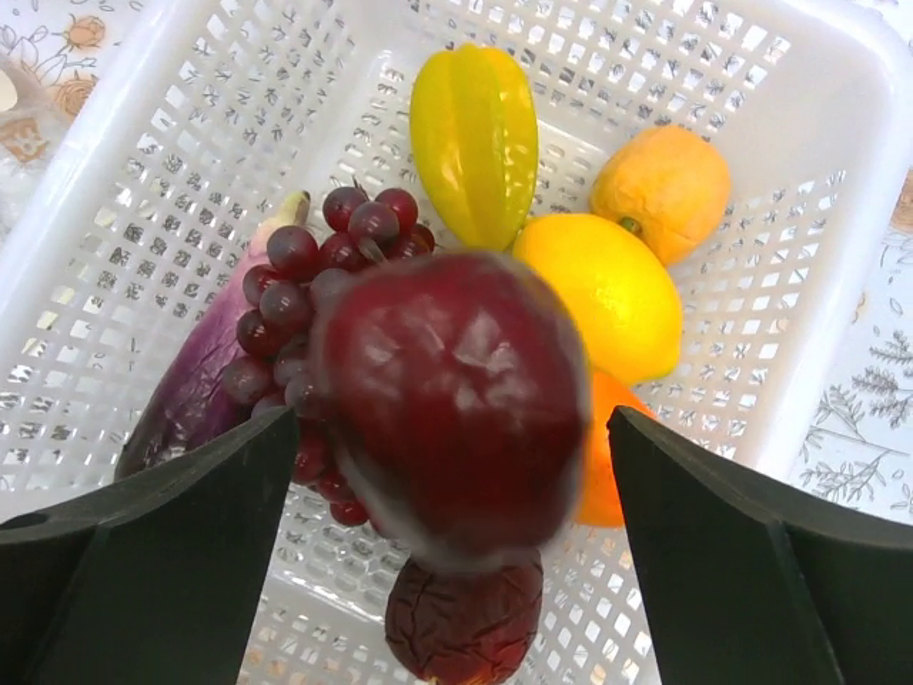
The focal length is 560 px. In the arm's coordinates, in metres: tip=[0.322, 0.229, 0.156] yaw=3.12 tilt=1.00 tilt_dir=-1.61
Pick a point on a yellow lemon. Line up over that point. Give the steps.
Yellow lemon: at (614, 284)
Going straight down, the gripper lands at: (451, 420)
Gap right in the picture ≈ 0.068 m
Gap up in the picture ≈ 0.055 m
Picture right, in the arm's axes = (cos(yaw), sin(yaw)) = (cos(3.12), sin(3.12)) = (-1.000, 0.022)
Picture up, in the arm's axes = (-sin(yaw), cos(yaw)) = (-0.022, -1.000)
Move = gap right · picture right + gap up · picture up = 0.068 · (-1.000, 0.022) + 0.055 · (-0.022, -1.000) = (-0.069, -0.054) m
Goal = tip + move = (0.322, 0.229) + (-0.069, -0.054) = (0.253, 0.175) m
Distance to move = √((-0.069)² + (-0.054)²) = 0.088 m
Lined up before moving (within 0.02 m)? 0.088 ≥ 0.02, so no
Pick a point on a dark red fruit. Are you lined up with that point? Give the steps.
Dark red fruit: at (458, 628)
Going straight down, the gripper lands at: (451, 420)
Gap right in the picture ≈ 0.005 m
Gap up in the picture ≈ -0.079 m
Picture right, in the arm's axes = (cos(yaw), sin(yaw)) = (cos(3.12), sin(3.12)) = (-1.000, 0.022)
Picture up, in the arm's axes = (-sin(yaw), cos(yaw)) = (-0.022, -1.000)
Move = gap right · picture right + gap up · picture up = 0.005 · (-1.000, 0.022) + (-0.079) · (-0.022, -1.000) = (-0.003, 0.079) m
Goal = tip + move = (0.322, 0.229) + (-0.003, 0.079) = (0.319, 0.308) m
Distance to move = √((-0.003)² + 0.079²) = 0.079 m
Lined up (within 0.02 m)? 0.079 ≥ 0.02, so no
